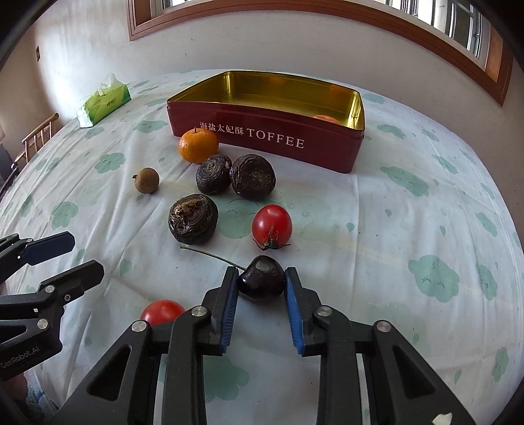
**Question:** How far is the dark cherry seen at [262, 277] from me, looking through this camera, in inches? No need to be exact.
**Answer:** 4in.

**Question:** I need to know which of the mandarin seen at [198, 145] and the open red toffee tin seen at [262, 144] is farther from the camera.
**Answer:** The open red toffee tin.

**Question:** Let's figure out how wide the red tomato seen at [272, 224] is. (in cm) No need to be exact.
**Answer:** 3cm.

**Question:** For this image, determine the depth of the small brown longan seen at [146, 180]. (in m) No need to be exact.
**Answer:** 0.16m.

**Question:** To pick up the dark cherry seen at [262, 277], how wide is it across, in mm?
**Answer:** 24mm.

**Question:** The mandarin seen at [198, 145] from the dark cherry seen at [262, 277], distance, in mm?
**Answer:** 138mm.

